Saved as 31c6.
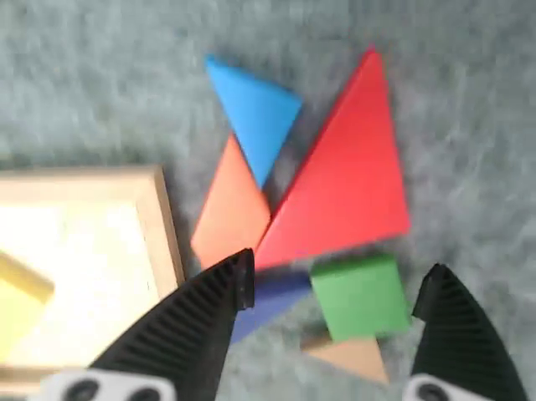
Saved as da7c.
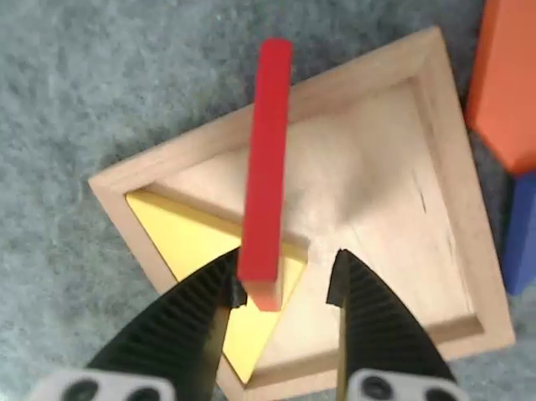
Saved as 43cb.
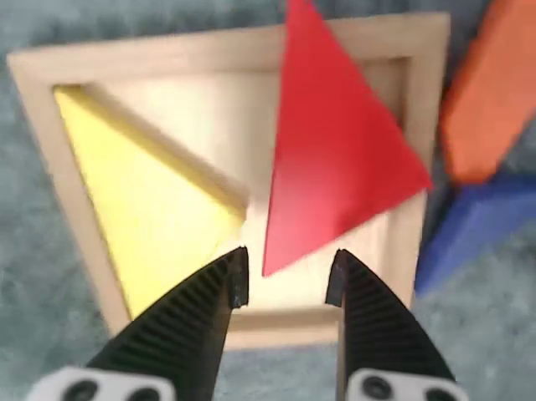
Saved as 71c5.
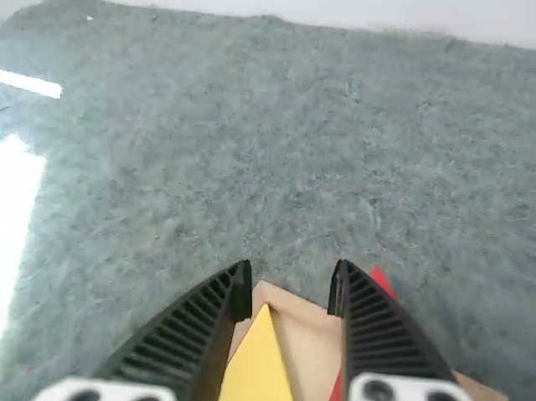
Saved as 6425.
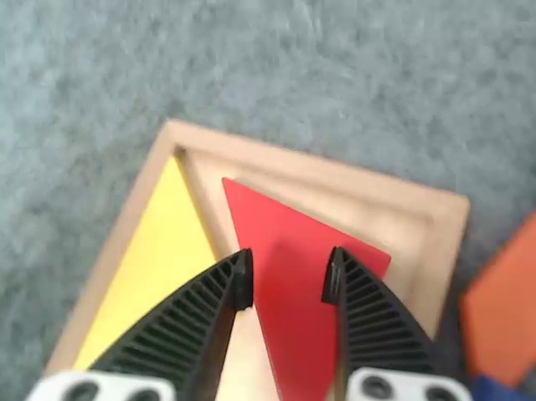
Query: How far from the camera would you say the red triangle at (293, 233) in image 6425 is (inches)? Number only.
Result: 5.4
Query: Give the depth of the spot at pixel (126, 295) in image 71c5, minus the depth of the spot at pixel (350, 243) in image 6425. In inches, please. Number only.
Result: 4.1
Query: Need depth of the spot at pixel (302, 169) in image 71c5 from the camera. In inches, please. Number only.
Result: 10.5
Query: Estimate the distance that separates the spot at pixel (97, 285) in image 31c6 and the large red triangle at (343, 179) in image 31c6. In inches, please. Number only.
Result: 4.6
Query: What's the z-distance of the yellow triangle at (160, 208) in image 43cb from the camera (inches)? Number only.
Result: 5.3
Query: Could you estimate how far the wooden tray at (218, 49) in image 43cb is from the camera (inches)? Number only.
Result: 4.2
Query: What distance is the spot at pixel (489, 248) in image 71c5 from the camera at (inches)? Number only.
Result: 8.4
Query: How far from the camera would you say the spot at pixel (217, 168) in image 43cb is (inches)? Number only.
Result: 5.2
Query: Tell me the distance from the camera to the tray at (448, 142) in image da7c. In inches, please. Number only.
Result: 4.7
